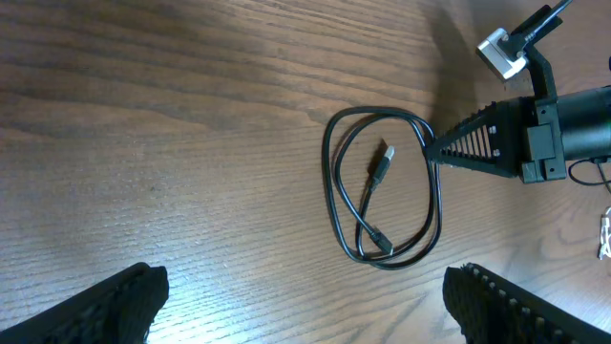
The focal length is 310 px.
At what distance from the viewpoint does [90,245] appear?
172 mm

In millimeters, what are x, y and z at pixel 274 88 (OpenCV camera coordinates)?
(-25, -63, 232)

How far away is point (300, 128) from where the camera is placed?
0.799 feet

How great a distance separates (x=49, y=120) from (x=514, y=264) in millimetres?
512

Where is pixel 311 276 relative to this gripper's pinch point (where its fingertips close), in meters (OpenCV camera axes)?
(0.004, 0.050, 0.153)

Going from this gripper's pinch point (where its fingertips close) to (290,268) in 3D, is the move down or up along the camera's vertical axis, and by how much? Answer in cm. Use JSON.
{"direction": "down", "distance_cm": 4.1}

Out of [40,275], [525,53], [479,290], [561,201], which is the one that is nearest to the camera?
[479,290]

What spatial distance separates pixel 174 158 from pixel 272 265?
10.4cm

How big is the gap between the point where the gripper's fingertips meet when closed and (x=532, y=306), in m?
0.058

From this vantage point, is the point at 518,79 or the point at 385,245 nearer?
the point at 385,245

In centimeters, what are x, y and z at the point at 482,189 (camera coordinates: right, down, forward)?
(21.4, 2.1, 37.7)

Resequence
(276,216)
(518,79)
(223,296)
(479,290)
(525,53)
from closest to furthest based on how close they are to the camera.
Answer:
(479,290), (223,296), (276,216), (525,53), (518,79)

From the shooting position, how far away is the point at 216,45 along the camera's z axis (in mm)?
209

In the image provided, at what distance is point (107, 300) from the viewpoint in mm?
73

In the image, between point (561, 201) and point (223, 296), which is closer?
point (223, 296)

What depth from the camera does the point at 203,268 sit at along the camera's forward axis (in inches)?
8.07

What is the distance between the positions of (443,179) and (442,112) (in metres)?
0.073

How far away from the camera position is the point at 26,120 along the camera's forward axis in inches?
6.23

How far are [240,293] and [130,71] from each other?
6.31 inches

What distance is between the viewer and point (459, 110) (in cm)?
35.4

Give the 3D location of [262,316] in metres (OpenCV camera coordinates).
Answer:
(-0.033, 0.106, 0.226)

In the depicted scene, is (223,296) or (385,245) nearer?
(223,296)

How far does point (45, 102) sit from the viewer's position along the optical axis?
16.2cm

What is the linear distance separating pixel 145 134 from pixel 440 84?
0.293 m

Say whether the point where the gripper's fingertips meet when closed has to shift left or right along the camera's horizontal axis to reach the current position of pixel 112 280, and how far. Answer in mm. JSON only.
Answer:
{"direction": "left", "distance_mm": 49}

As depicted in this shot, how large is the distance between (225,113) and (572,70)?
1.992 ft

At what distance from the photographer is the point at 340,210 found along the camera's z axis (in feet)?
0.866
